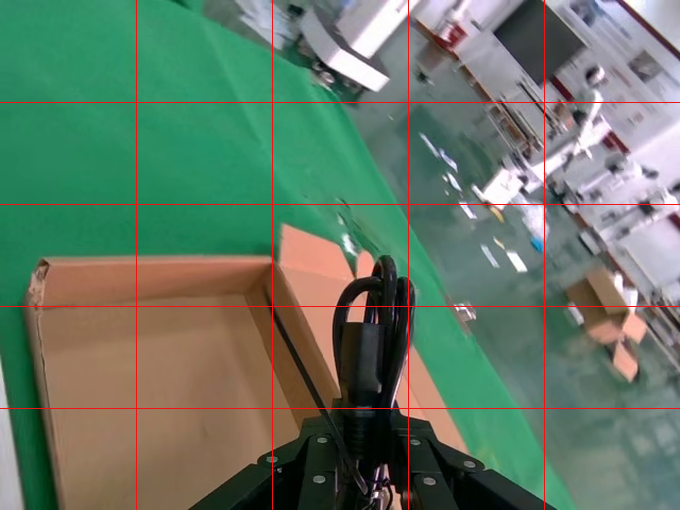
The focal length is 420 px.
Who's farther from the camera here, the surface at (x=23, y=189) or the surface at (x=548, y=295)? Probably the surface at (x=548, y=295).
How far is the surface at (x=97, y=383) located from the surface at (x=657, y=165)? Looks like 6.085 m.
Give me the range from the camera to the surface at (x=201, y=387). Close to 0.315 m.
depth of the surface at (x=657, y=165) 4.829 m, roughly.
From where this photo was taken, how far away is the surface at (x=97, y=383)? 0.266 m from the camera.
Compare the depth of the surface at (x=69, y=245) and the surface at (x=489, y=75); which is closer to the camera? The surface at (x=69, y=245) sits closer.
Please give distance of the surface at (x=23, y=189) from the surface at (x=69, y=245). That's roughly 0.054 m.
